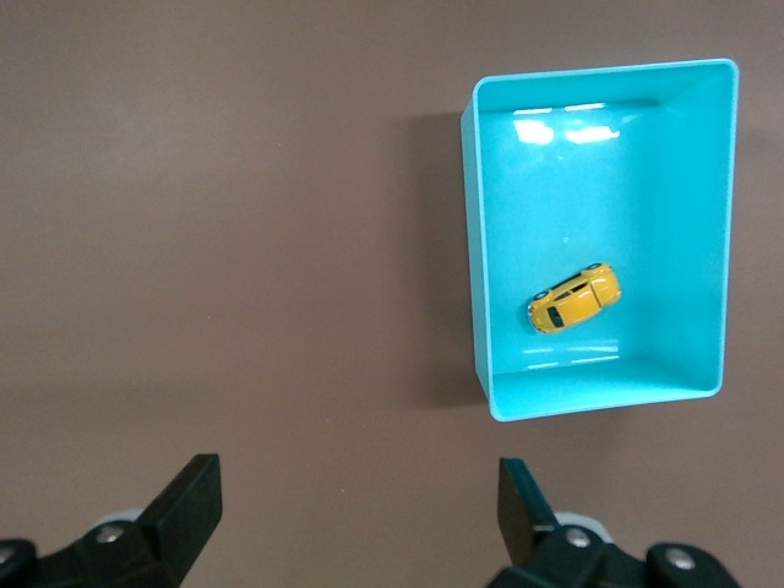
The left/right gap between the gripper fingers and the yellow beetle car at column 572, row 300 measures 20.7cm to the right.
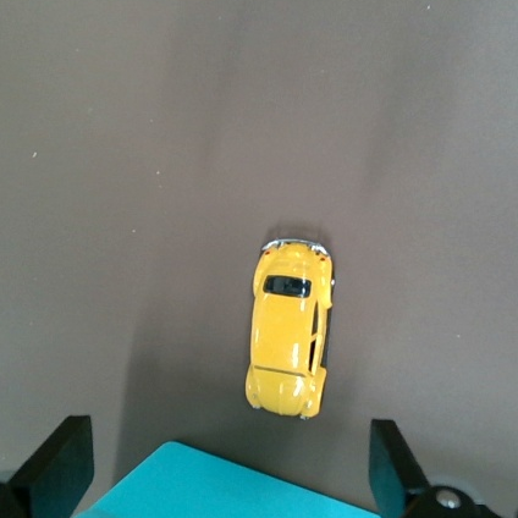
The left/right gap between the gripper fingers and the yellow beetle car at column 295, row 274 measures 2.7cm to the right.
